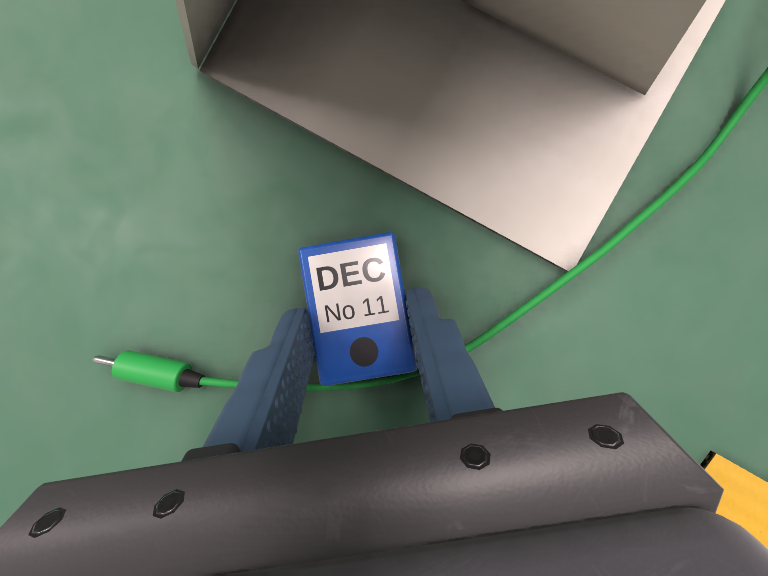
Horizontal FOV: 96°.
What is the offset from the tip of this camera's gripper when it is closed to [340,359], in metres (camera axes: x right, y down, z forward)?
(-0.008, 0.017, -0.006)

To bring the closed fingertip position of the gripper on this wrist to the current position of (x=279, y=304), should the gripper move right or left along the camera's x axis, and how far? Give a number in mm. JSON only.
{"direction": "left", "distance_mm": 37}

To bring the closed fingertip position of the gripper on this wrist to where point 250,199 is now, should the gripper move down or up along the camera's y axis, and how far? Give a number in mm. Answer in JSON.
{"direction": "up", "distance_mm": 54}

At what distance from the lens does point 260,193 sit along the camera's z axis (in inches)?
6.28

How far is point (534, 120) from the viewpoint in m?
0.15

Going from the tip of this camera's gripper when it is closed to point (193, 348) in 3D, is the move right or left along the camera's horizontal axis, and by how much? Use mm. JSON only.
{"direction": "left", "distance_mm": 77}

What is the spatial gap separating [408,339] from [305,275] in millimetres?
51

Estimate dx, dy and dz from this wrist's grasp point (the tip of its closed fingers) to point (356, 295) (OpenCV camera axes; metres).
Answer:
(-0.001, -0.010, -0.006)

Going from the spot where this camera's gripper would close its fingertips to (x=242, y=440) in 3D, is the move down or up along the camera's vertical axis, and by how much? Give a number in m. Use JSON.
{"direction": "down", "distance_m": 0.023}

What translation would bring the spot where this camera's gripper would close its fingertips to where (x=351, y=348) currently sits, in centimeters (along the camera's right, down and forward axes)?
(-0.3, 1.2, -0.6)

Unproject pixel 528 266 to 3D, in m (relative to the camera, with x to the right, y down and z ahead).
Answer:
(0.064, -0.010, 0.155)

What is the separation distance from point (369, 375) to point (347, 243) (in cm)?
5.6

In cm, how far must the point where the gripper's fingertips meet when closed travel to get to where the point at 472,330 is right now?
5.1

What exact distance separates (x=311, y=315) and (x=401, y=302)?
38 millimetres

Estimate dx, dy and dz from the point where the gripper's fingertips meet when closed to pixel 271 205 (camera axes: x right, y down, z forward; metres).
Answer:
(-0.041, -0.051, 0.008)

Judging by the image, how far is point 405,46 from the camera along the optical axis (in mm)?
155

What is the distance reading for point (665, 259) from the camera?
15.3cm

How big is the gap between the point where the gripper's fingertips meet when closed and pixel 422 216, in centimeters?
5.4

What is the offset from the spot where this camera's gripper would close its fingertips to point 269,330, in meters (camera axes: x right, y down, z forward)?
(-0.042, 0.006, 0.007)

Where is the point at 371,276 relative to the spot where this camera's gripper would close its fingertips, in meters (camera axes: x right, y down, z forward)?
(0.005, -0.018, -0.006)
